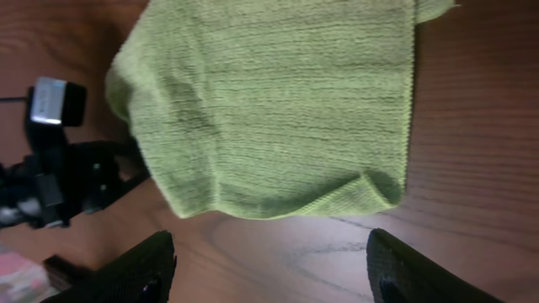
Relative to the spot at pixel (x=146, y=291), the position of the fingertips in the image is higher.
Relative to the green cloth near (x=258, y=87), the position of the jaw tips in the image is lower.
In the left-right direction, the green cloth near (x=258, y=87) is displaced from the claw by 0.3 inches left.
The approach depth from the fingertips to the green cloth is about 5.5 inches.
